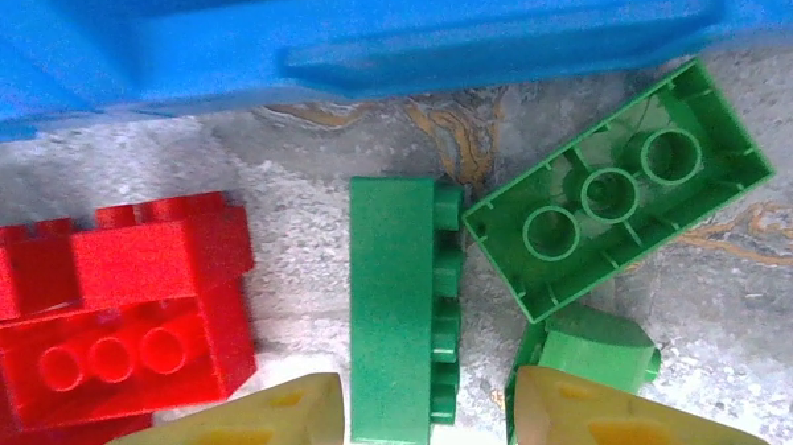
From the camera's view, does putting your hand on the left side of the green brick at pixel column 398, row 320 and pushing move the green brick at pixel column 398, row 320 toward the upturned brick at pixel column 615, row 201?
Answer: Yes
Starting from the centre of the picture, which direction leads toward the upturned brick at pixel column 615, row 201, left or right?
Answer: Right
